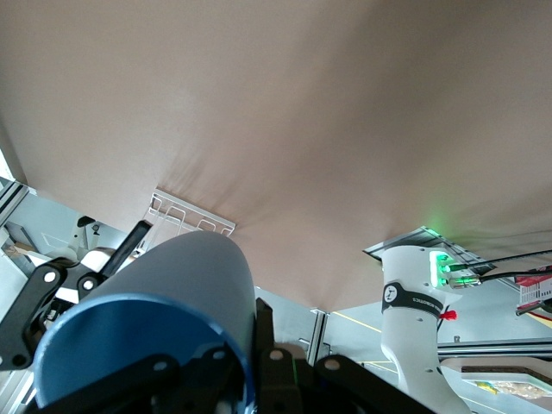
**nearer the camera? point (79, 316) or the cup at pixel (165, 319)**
point (79, 316)

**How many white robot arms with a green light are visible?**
Just one

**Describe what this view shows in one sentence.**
A black gripper holds a grey cup with a blue inside over a plain brownish surface, with a white robot arm, a wire rack and metal framing in the background.

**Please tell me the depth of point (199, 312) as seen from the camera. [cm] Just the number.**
11.0

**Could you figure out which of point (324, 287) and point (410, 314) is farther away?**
point (324, 287)

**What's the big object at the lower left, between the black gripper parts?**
It's a grey cup with a blue interior.

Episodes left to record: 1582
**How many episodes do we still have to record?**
There are 1582 episodes left to record.

